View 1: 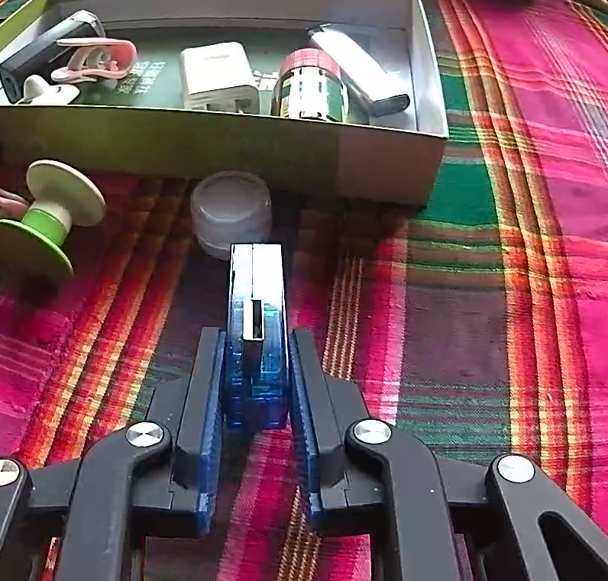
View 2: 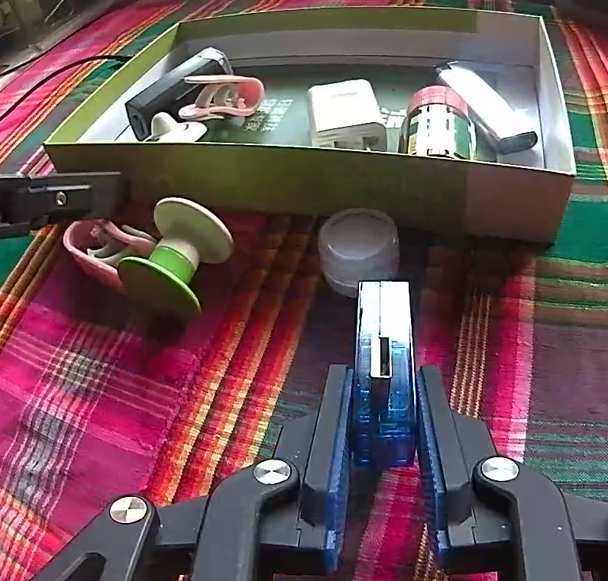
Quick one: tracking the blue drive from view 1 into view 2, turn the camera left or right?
Right.
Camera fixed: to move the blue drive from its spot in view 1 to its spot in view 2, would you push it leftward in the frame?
No.
